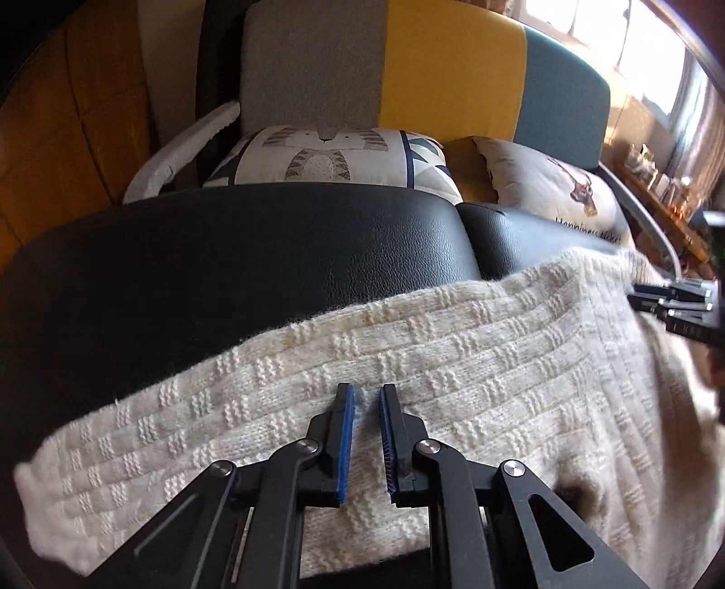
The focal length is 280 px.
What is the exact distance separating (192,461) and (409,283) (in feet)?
0.530

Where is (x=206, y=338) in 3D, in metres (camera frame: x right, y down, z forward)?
(-0.093, 0.012, 0.148)

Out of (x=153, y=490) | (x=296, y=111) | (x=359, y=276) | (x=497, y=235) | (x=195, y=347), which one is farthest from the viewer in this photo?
(x=296, y=111)

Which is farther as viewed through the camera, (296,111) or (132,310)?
(296,111)

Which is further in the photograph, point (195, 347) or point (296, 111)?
point (296, 111)

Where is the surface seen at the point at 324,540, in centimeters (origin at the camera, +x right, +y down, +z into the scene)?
(-1.6, 9.6, 9.1)

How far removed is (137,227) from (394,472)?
30.7 cm

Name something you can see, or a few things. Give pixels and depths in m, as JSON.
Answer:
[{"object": "cream basket-weave knitted sweater", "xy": [408, 363], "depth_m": 0.128}]

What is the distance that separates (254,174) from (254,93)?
35.2 cm

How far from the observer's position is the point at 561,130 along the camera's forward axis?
1.706ft

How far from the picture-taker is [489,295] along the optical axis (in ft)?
0.481

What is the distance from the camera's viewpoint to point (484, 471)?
7.0cm

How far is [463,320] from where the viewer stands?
5.48 inches

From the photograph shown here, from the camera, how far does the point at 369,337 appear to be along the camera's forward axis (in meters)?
0.133

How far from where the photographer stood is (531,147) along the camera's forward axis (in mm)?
581

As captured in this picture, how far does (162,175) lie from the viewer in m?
0.327

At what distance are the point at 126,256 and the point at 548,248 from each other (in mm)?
395

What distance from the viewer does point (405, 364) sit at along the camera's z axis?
12.8 cm
